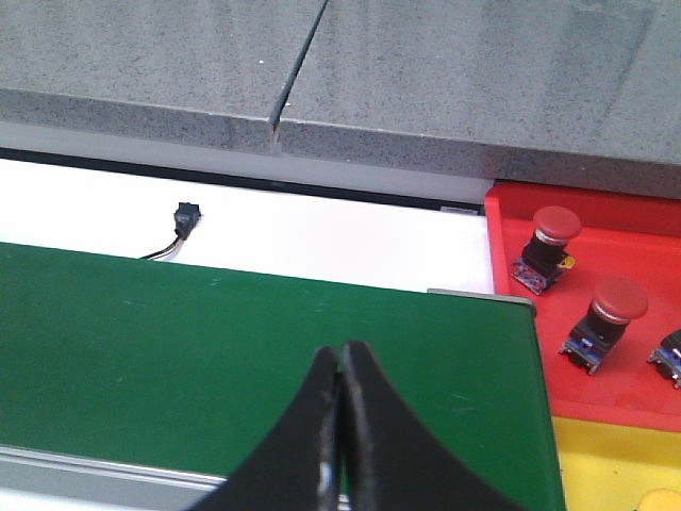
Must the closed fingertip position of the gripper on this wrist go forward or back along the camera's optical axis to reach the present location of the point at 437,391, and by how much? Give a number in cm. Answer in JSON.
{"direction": "forward", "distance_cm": 21.4}

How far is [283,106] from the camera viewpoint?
516 mm

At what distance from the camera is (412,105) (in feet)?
1.70

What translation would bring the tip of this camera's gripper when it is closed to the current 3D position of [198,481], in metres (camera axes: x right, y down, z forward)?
(-0.080, 0.100, 0.175)

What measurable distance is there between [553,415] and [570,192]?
23.6 centimetres

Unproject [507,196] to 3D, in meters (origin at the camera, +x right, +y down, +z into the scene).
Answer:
(0.169, -0.047, 0.523)

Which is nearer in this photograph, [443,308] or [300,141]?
[443,308]

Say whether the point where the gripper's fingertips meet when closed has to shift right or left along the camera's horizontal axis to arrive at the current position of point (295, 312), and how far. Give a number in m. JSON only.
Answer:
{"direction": "left", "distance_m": 0.032}

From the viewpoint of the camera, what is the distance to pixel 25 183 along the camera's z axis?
55.7 centimetres

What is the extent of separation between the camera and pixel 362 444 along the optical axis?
0.08 metres

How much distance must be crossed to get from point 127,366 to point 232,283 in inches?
3.51

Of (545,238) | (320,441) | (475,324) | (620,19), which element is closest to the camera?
(320,441)

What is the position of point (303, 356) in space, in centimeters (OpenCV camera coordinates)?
(-2.2, 7.4, 34.5)

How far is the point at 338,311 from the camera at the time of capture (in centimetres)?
37.1

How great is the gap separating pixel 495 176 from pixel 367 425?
1.492 ft

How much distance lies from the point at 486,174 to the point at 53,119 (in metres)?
0.43

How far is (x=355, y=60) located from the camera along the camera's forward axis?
0.58 metres

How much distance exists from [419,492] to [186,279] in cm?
34.2

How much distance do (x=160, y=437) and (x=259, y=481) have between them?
0.27m

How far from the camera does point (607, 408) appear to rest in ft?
1.20

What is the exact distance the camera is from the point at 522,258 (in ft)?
1.53

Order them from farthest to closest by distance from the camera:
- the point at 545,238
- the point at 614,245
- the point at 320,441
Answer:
the point at 614,245 → the point at 545,238 → the point at 320,441

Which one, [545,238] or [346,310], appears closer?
[346,310]

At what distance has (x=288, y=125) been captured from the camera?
49.3 centimetres

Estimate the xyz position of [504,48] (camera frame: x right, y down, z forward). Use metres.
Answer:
(0.197, -0.229, 0.620)

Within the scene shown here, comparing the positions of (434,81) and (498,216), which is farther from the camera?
(434,81)

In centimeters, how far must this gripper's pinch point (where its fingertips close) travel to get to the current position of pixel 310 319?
25.0
